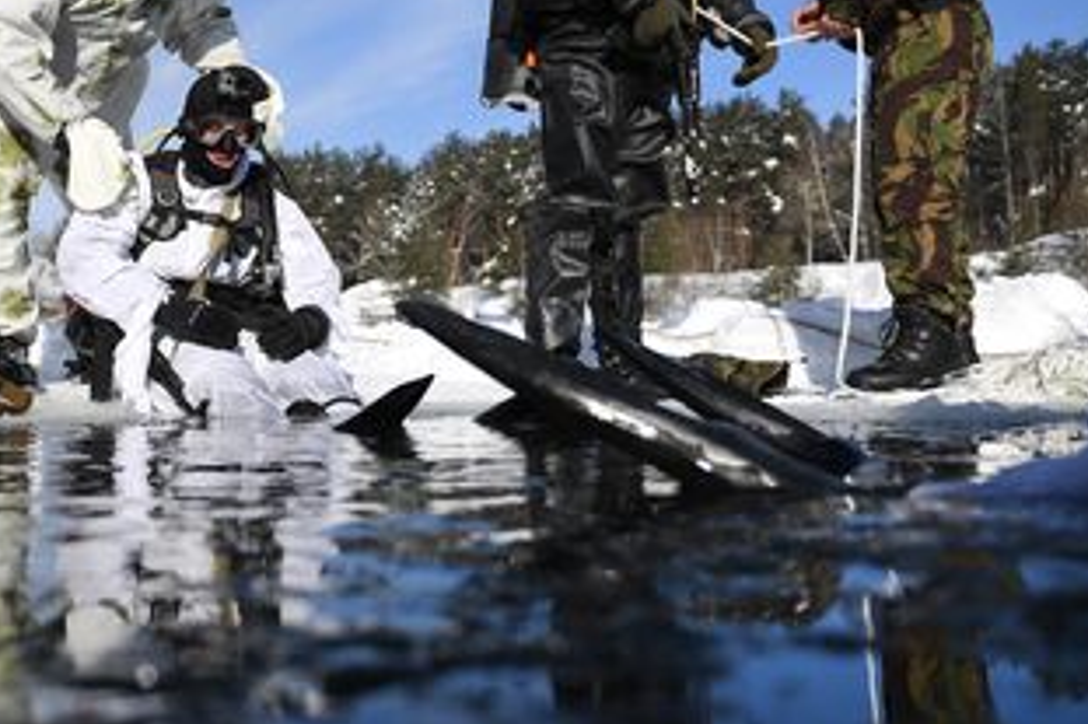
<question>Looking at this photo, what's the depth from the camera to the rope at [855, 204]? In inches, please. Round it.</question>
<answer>Around 147 in.</answer>
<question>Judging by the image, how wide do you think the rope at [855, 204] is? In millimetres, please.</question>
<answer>Around 14 mm across.</answer>
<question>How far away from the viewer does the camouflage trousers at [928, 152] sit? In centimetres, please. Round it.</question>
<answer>Roughly 377 cm from the viewpoint.</answer>
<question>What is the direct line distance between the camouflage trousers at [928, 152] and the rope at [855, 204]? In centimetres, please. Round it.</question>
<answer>24 cm or so.</answer>
